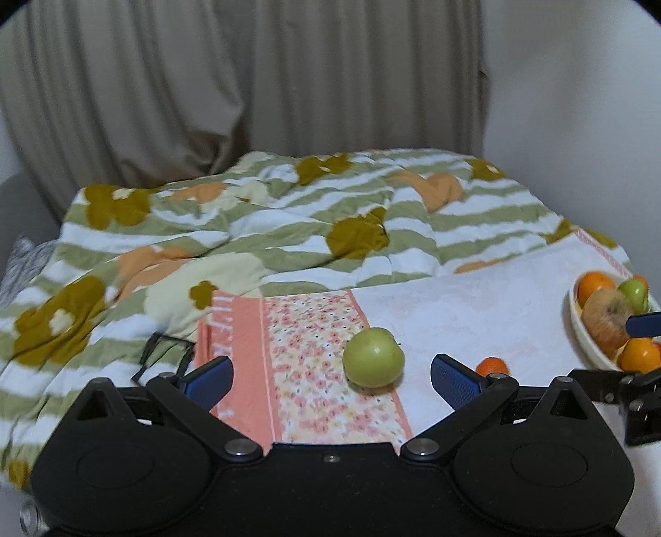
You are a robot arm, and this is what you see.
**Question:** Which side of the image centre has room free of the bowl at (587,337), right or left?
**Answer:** left

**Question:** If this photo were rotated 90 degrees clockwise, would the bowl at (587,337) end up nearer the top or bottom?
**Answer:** bottom

